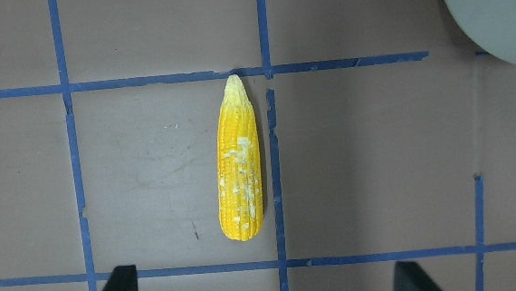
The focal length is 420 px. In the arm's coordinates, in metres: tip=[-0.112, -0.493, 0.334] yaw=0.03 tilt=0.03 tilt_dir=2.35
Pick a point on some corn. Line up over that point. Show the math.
Corn: at (238, 144)
Going straight down, the gripper lands at: (248, 152)
Offset right in the picture ≈ -0.011 m
Offset up in the picture ≈ 0.009 m
Picture right, in the arm's axes = (cos(yaw), sin(yaw)) = (cos(0.03), sin(0.03)) = (1.000, 0.030)
Picture up, in the arm's axes = (-sin(yaw), cos(yaw)) = (-0.030, 1.000)
Move = offset right × picture right + offset up × picture up = -0.011 × (1.000, 0.030) + 0.009 × (-0.030, 1.000) = (-0.011, 0.009) m
New position = tip + move = (-0.112, -0.493) + (-0.011, 0.009) = (-0.123, -0.484) m
Length of the move = √((-0.011)² + 0.009²) = 0.014 m
Lined up to begin with (within 0.02 m)? 0.014 < 0.02, so yes
